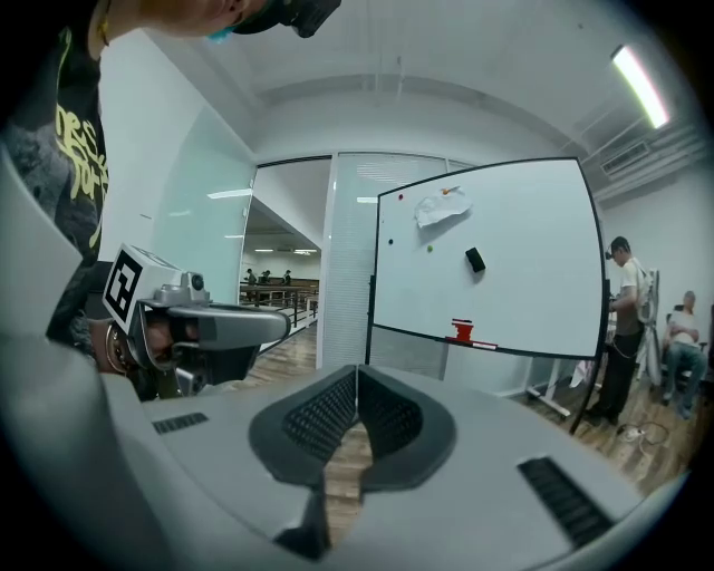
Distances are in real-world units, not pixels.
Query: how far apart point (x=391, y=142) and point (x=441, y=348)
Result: 179.0 cm.
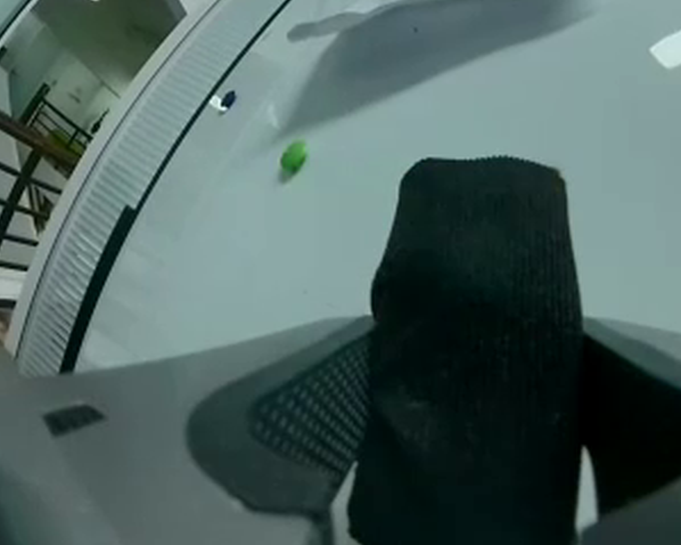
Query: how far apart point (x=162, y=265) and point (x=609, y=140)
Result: 38.8 cm.
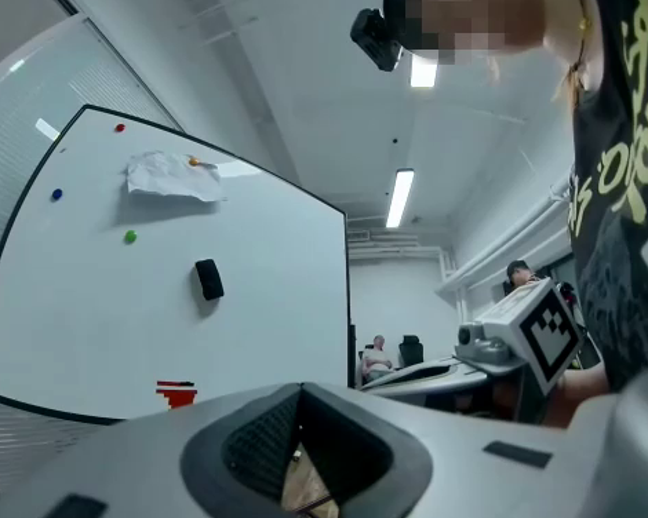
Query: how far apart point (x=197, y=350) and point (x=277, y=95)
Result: 228.3 cm.
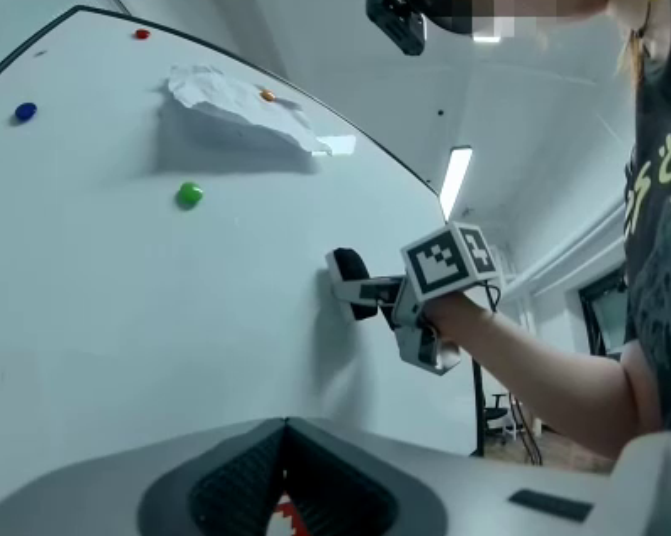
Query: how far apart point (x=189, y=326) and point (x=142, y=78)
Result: 35.9 cm.
